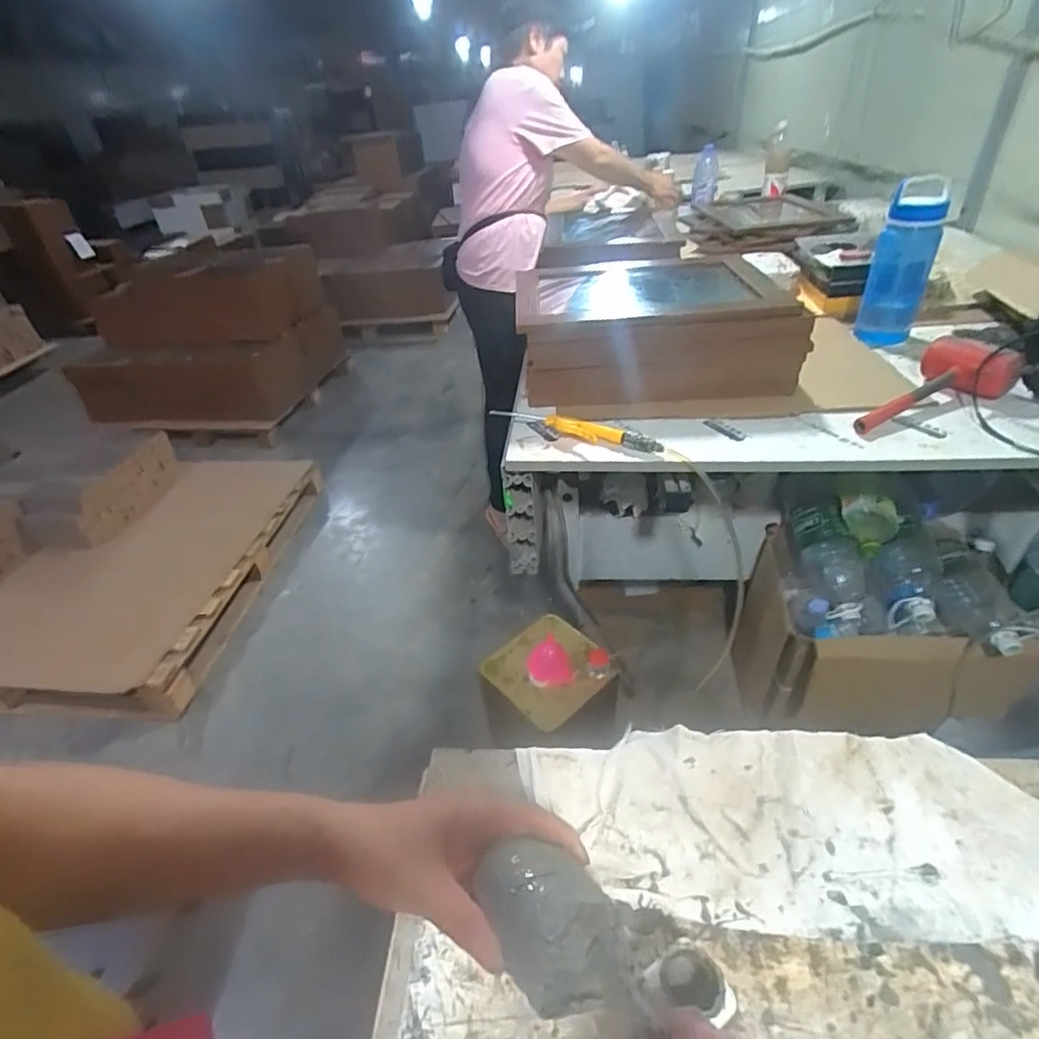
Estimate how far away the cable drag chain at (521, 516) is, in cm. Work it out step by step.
Opposite edges: (517, 472), (524, 575)
Physical span ≈ 18.5 cm
Span in the image = √((524 − 517)² + (575 − 472)²) = 103 px
Focal length ≈ 570 px
Depth = focal length × physical span / span in the image = 570 × 18.5 / 103 = 102.4 cm
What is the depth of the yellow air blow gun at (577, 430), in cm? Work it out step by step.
Opposite edges: (490, 415), (652, 438)
Physical span ≈ 27.1 cm
Span in the image = √((652 − 490)² + (438 − 415)²) = 164 px
Depth = focal length × physical span / span in the image = 570 × 27.1 / 164 = 94.2 cm
